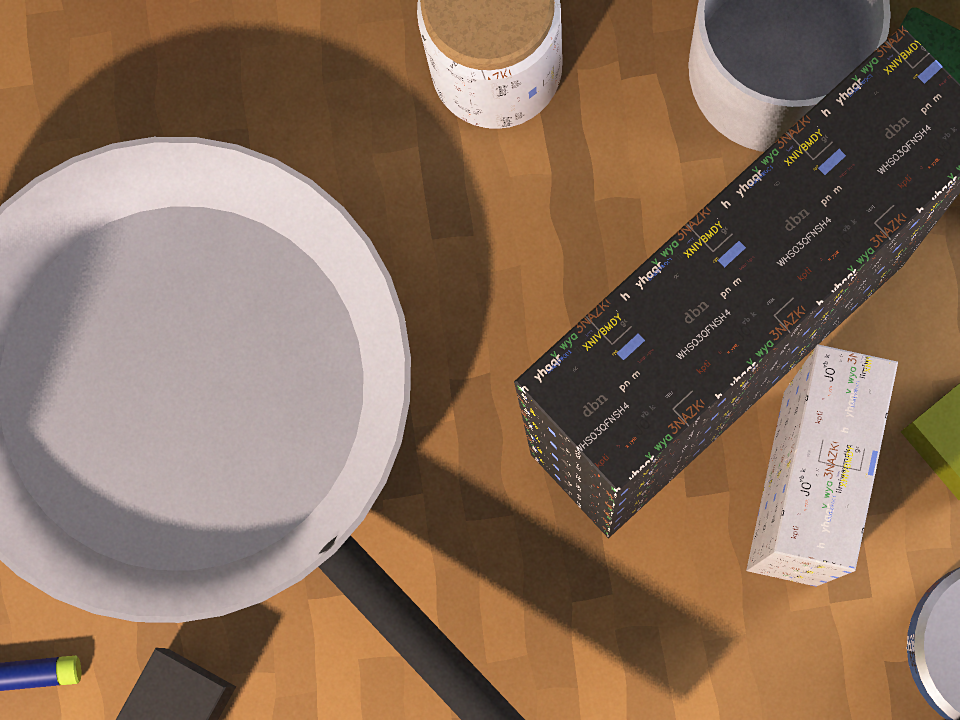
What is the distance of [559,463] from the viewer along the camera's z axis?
1.039 meters

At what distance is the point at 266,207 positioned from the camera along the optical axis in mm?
1187

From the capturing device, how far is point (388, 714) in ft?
3.825

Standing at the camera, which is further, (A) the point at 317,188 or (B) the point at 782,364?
(A) the point at 317,188

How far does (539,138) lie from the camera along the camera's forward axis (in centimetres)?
120.2

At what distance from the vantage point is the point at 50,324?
1196mm

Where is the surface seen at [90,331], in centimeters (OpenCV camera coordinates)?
(-19.8, -1.4, 119.4)

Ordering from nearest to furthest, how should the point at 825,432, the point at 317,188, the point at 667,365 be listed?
the point at 667,365, the point at 825,432, the point at 317,188

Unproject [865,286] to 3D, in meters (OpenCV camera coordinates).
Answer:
(0.172, -0.033, 1.051)

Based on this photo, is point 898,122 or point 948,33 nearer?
point 898,122

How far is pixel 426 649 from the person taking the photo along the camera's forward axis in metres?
1.113

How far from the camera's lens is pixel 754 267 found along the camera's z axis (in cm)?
89.0

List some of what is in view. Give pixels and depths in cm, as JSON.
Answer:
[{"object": "pan", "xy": [202, 394], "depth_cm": 118.7}]

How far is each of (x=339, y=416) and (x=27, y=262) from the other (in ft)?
0.579

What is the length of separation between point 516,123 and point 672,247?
0.315m

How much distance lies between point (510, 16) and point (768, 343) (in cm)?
26.6

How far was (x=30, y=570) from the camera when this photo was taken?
1.142 metres

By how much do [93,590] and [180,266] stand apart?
17.2 cm
